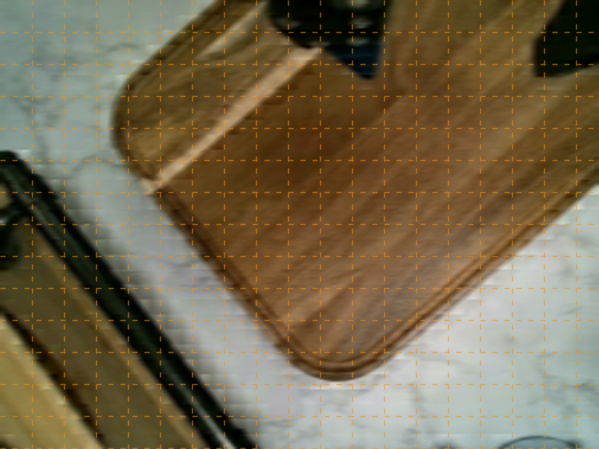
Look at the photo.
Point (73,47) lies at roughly 0.515 meters from the camera.
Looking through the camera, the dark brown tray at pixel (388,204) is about 0.449 meters away.
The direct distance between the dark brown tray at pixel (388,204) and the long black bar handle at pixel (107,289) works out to 0.212 meters.
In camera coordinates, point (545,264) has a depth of 0.440 meters.
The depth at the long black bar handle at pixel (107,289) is 0.395 meters.
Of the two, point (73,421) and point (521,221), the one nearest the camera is point (73,421).
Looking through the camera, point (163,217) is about 0.490 meters away.
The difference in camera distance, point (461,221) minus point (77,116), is -0.070 meters.
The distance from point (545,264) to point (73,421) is 0.346 meters.
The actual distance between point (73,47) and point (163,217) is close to 0.170 meters.
